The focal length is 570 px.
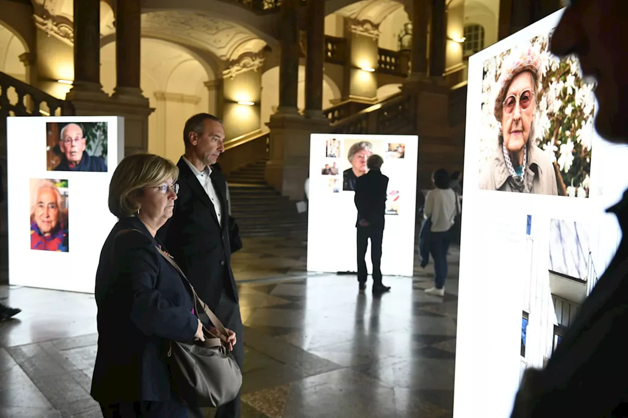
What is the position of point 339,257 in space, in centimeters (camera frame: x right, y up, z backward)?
(39, -74, -859)

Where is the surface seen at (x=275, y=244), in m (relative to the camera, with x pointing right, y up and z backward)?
(-0.79, -0.72, -11.59)

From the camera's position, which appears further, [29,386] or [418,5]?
[418,5]

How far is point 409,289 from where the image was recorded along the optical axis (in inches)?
294

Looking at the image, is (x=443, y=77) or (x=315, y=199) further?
(x=443, y=77)

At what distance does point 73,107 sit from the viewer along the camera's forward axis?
1228 cm

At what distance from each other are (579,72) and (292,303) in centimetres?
529

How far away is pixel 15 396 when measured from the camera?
12.1ft

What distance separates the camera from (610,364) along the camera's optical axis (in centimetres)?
119

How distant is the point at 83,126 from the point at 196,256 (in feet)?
14.4

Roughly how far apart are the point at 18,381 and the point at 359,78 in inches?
789

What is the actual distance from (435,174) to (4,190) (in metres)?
5.90

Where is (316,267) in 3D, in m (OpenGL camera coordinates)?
(0.03, -0.90, -8.63)

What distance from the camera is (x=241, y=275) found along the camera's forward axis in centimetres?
813

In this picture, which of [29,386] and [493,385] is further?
[29,386]

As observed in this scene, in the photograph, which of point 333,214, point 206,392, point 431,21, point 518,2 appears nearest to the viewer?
point 206,392

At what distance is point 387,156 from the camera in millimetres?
8188

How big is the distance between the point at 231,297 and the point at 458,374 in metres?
1.27

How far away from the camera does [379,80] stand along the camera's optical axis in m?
23.4

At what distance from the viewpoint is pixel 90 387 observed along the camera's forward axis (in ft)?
12.6

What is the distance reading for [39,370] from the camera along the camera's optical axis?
4184 millimetres

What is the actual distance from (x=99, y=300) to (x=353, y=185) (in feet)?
21.6

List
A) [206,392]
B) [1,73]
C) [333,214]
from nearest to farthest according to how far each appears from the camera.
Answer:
1. [206,392]
2. [333,214]
3. [1,73]
